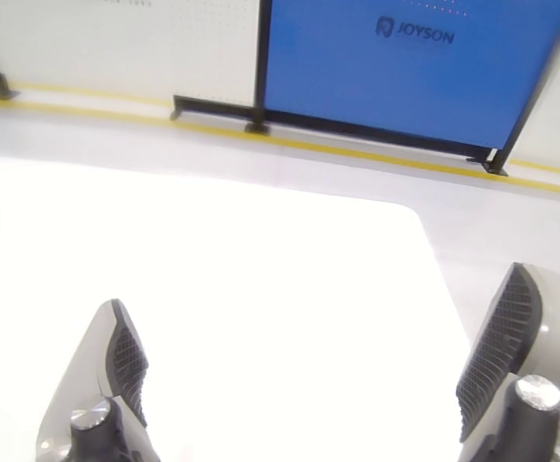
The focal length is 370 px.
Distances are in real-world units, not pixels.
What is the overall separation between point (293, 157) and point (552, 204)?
1477 millimetres

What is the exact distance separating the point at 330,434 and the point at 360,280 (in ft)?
0.600

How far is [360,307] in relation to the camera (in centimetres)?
37.6

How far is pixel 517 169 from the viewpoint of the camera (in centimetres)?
219.6

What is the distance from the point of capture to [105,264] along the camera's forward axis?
1.303ft

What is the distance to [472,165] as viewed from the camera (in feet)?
7.260

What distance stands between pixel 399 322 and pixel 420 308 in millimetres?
36

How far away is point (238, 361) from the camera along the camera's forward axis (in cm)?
31.3

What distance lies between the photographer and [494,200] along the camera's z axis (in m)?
1.928

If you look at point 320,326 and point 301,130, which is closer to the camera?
point 320,326

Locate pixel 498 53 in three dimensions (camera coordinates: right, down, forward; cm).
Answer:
(110.0, -90.0, 188.3)

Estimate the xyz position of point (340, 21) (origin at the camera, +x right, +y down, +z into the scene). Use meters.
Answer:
(0.287, -1.008, 1.904)

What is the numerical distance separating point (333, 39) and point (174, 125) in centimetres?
94.9

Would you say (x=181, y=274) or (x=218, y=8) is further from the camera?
(x=218, y=8)

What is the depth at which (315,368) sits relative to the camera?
31.2cm

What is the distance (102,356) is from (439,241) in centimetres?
166.9

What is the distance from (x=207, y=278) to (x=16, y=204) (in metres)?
0.263

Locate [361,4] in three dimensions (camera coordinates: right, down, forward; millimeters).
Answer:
(379, -1066, 1854)

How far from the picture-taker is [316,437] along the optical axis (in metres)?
0.262

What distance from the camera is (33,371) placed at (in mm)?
293

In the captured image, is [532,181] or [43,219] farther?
[532,181]

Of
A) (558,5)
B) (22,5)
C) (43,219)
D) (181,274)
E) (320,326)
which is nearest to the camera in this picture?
(320,326)

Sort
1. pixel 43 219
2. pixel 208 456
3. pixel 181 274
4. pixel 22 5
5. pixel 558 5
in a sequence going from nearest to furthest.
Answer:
1. pixel 208 456
2. pixel 181 274
3. pixel 43 219
4. pixel 558 5
5. pixel 22 5
